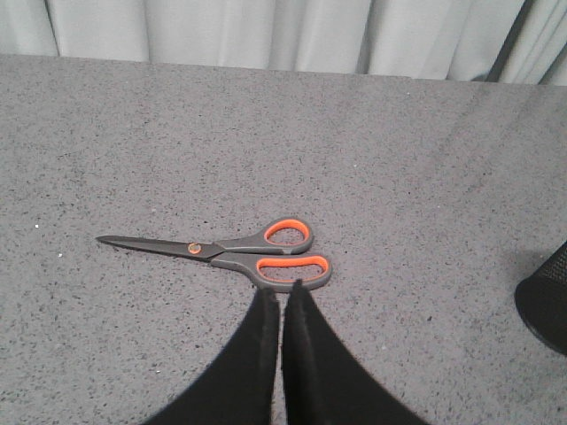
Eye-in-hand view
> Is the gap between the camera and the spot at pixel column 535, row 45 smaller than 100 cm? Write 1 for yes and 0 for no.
1
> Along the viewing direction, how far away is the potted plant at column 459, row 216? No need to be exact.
I'd need a view that shows the potted plant, and this one doesn't.
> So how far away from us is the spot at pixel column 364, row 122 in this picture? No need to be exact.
56 cm
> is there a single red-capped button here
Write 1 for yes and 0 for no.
0
